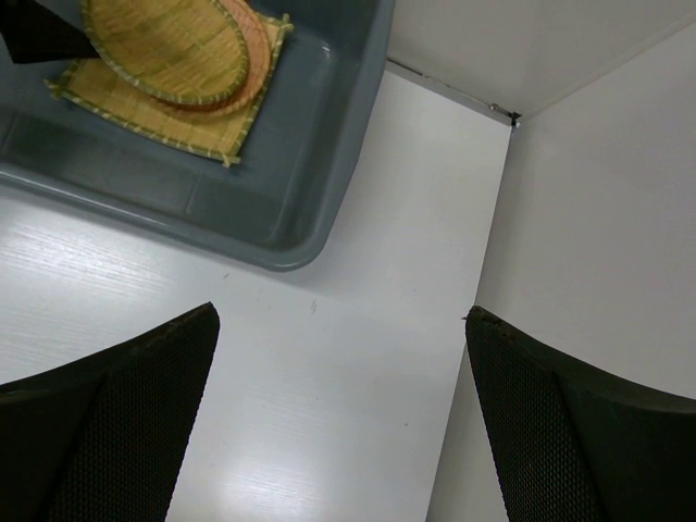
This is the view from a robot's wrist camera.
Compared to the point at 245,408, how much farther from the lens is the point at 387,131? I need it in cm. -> ~9 cm
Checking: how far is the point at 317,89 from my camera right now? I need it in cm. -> ~59 cm
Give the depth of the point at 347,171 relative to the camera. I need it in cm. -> ~44 cm
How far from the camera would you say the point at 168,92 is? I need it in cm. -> ~50 cm
